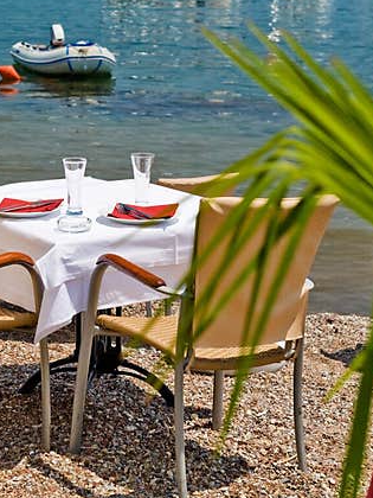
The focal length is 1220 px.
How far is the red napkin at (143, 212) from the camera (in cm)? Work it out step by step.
Edges: (109, 212), (176, 211)
Actual size ≈ 27.2 cm
Apparent size = √((176 - 109)² + (212 - 211)²) = 67 px
Distance from the camera = focal length · actual size / apparent size = 1220 · 27.2 / 67 = 495.3 cm
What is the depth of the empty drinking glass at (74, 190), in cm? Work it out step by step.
Edges: (74, 156), (74, 232)
Actual size ≈ 30.6 cm
Apparent size = 232 - 156 = 76 px
Distance from the camera = focal length · actual size / apparent size = 1220 · 30.6 / 76 = 491.2 cm
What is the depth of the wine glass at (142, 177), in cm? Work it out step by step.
Edges: (142, 152), (142, 203)
Actual size ≈ 22.1 cm
Apparent size = 203 - 152 = 51 px
Distance from the camera = focal length · actual size / apparent size = 1220 · 22.1 / 51 = 528.7 cm
